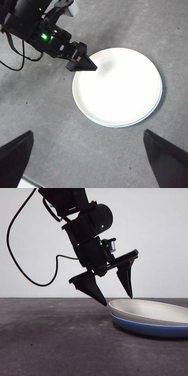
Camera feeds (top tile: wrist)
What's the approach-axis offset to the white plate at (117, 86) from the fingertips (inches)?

12.1 in

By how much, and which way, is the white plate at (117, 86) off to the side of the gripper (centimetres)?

7.0 cm to the right

